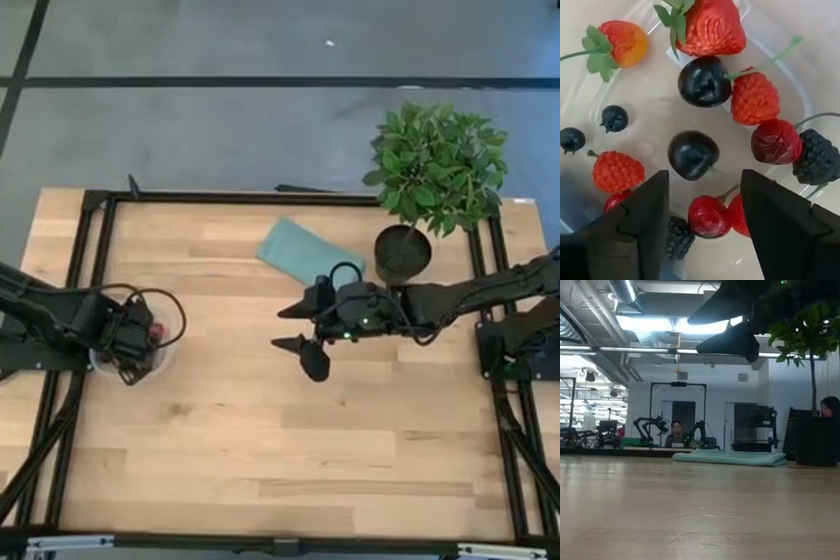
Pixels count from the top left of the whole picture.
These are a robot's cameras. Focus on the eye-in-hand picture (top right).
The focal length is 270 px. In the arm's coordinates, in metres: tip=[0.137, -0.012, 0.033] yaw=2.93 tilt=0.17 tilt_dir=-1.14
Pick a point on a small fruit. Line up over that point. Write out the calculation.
Small fruit: at (692, 152)
Spot straight below the gripper: (700, 162)
Gap right in the image ≈ -0.004 m
Gap up in the image ≈ 0.004 m
Image right, in the arm's axes = (cos(yaw), sin(yaw)) = (cos(2.93), sin(2.93)) = (-0.978, 0.210)
Image up, in the arm's axes = (-sin(yaw), cos(yaw)) = (-0.210, -0.978)
Move = gap right · image right + gap up · image up = -0.004 · (-0.978, 0.210) + 0.004 · (-0.210, -0.978) = (0.003, -0.005) m
New position = tip + move = (0.137, -0.012) + (0.003, -0.005) = (0.140, -0.017) m
Length of the move = √(0.003² + (-0.005)²) = 0.006 m
Already lined up (within 0.02 m)? 0.006 < 0.02, so yes
